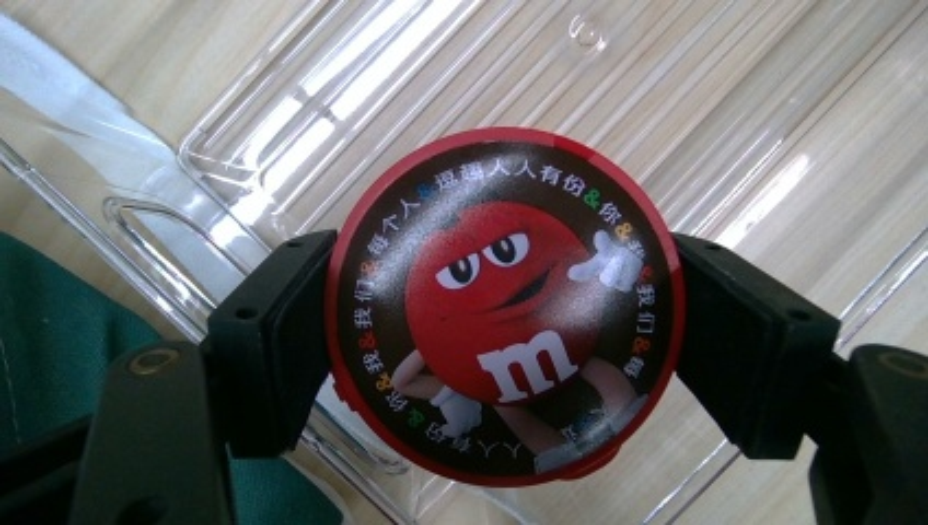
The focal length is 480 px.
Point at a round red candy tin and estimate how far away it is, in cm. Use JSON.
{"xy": [504, 287], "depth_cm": 7.1}
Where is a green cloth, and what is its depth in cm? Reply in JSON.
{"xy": [68, 329], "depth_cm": 11.9}
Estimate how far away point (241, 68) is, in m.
0.162
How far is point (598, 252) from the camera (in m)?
0.072
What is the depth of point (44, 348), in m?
0.112
